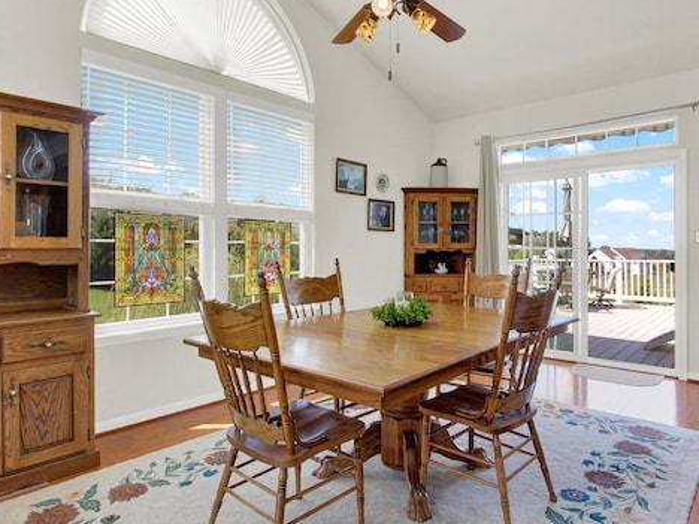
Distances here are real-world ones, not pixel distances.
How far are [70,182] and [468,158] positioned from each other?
419 centimetres

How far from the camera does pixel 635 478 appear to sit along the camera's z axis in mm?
2324

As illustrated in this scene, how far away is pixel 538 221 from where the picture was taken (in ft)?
16.5

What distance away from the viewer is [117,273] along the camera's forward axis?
3.31 metres

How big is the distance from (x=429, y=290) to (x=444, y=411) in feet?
10.8

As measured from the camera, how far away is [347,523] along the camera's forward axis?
205 centimetres

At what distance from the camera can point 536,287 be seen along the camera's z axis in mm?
5170

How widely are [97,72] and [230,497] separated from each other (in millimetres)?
2774

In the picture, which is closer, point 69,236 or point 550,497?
point 550,497

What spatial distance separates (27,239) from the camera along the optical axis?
101 inches

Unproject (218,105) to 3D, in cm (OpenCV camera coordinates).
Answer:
(-103, -126, 375)

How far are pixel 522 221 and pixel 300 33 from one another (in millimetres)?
3079

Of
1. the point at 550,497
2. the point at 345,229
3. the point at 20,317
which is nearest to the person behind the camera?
the point at 550,497

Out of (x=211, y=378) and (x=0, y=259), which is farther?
(x=211, y=378)

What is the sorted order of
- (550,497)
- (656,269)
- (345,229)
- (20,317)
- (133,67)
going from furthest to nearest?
(656,269) → (345,229) → (133,67) → (20,317) → (550,497)

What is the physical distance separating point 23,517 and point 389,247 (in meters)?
3.76

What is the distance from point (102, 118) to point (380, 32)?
102 inches

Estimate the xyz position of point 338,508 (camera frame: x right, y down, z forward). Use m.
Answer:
(-0.04, 1.13, 2.17)

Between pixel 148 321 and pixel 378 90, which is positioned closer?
pixel 148 321

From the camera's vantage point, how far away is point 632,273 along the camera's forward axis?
6.17m

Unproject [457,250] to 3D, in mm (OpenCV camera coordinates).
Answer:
(1281, -145, 5317)

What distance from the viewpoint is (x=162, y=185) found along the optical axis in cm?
350

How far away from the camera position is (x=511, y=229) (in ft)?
17.3
